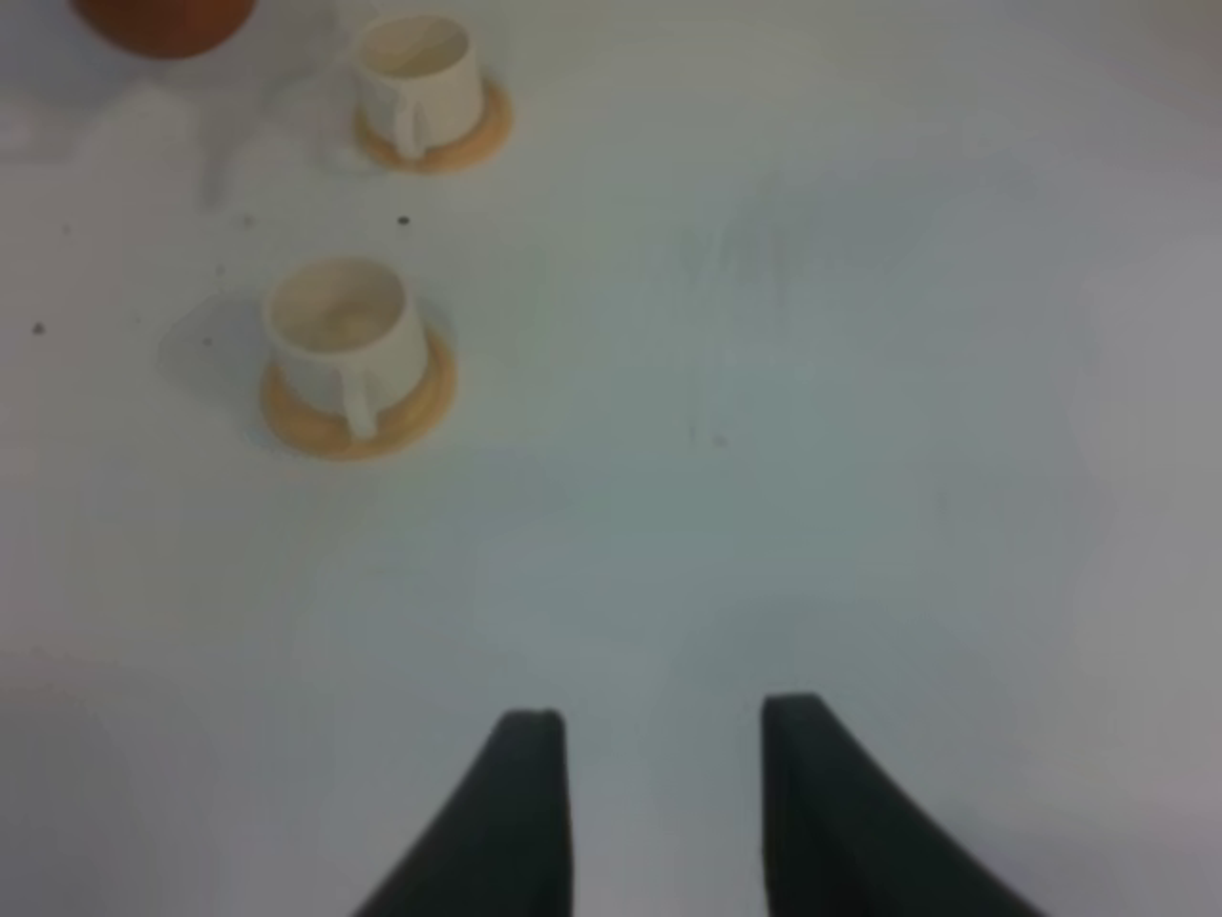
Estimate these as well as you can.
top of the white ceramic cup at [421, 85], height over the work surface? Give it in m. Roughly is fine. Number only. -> 0.05
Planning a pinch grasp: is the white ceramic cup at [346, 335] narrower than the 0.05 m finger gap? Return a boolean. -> false
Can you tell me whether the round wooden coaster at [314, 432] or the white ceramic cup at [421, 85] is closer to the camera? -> round wooden coaster
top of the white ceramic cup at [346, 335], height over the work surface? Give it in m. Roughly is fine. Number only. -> 0.05
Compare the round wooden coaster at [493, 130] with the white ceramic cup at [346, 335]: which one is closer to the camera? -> white ceramic cup
